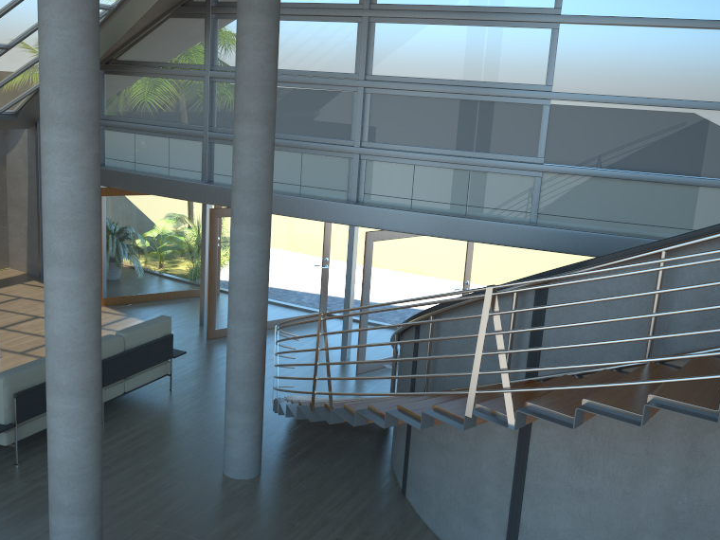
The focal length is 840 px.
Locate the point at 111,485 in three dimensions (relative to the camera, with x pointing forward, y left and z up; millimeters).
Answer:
(7911, 2365, -2050)

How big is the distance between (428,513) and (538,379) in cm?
217

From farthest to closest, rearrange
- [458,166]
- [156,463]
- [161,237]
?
1. [161,237]
2. [458,166]
3. [156,463]

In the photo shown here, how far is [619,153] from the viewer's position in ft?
33.6

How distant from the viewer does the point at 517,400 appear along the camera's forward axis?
5200mm

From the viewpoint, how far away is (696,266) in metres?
5.28

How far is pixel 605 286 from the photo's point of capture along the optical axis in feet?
18.7

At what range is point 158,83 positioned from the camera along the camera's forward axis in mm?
12937

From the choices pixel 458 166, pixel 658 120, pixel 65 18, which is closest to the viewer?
pixel 65 18

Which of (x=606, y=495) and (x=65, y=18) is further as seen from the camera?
(x=606, y=495)

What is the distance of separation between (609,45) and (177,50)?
629 centimetres

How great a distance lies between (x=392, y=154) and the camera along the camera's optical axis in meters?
11.2

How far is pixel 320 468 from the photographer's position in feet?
28.1

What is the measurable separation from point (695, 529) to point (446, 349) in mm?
2438

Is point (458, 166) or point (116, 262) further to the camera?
point (116, 262)

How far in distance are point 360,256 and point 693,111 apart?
33.8 feet

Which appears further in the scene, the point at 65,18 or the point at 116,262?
the point at 116,262

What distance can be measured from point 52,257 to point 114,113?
8.59m

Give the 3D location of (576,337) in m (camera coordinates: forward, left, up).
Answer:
(5.91, -1.52, -0.48)

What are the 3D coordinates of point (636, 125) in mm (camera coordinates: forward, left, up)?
(10128, -3295, 1723)

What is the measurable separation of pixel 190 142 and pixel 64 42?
7.52 m

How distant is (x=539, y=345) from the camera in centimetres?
615

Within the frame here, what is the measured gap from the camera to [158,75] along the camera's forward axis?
12888 millimetres
